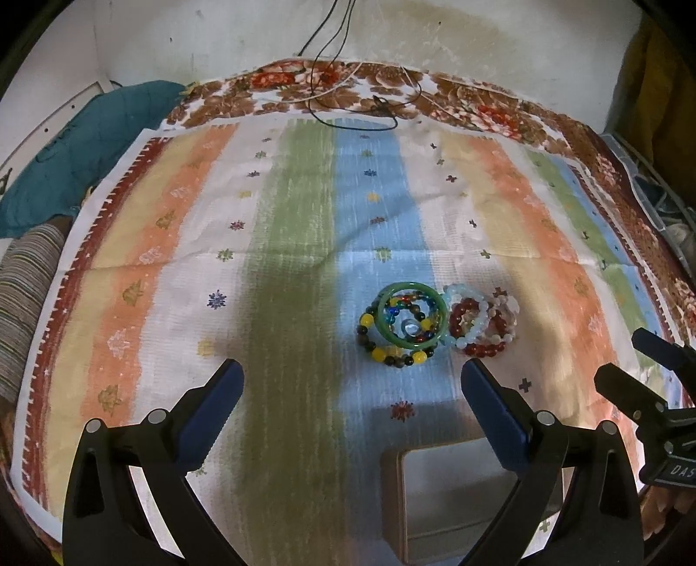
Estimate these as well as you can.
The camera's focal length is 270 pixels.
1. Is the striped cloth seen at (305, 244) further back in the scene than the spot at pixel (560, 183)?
No.
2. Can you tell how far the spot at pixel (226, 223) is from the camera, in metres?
0.326 metres.
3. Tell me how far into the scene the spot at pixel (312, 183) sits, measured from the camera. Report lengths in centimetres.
38.0 centimetres.
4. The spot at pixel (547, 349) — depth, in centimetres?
25.7 centimetres.
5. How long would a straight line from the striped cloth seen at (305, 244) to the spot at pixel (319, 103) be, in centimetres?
47.2 centimetres.
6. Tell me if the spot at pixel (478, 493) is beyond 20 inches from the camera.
No.
